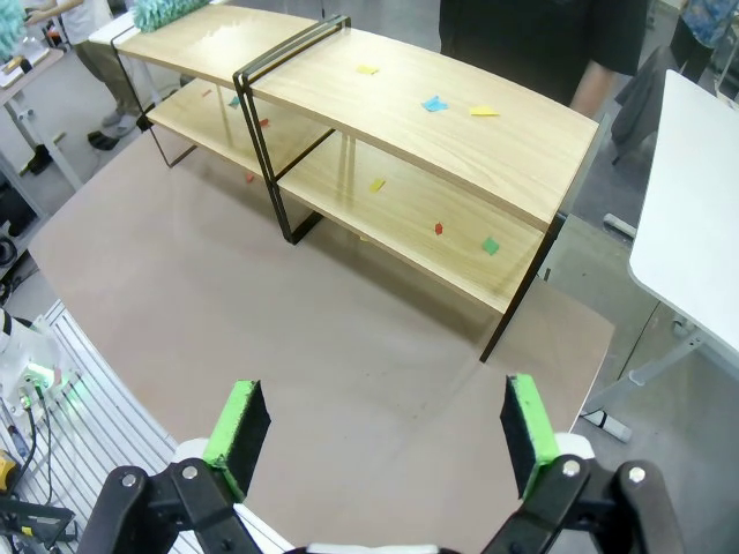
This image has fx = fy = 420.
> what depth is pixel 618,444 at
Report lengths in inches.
That's 51.4 inches.
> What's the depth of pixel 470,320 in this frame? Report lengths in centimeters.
That's 67.5 centimeters.
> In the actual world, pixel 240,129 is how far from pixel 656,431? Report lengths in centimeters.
Estimated: 173.3 centimeters.
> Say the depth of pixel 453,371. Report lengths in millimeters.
Somewhere near 633 millimeters.
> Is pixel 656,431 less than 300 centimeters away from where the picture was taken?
Yes.
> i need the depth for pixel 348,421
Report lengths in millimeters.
About 599 millimeters from the camera.
